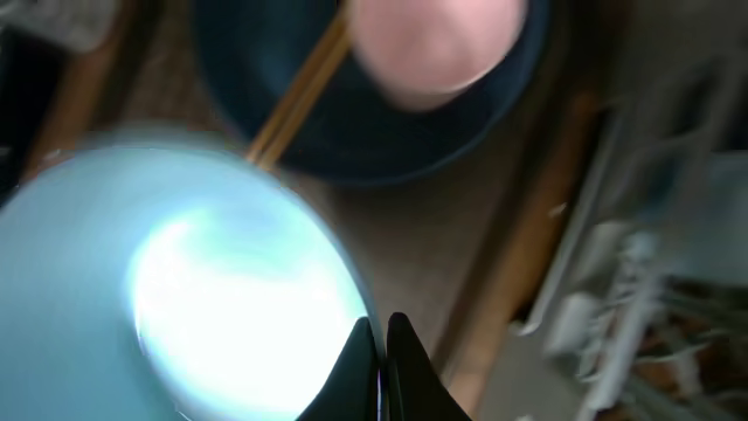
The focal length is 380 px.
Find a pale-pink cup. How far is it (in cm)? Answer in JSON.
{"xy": [429, 42], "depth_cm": 17.2}
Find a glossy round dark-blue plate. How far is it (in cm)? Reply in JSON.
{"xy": [367, 144], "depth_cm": 23.8}
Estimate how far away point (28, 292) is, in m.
0.12
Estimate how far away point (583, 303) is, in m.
0.19
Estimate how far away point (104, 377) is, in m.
0.13
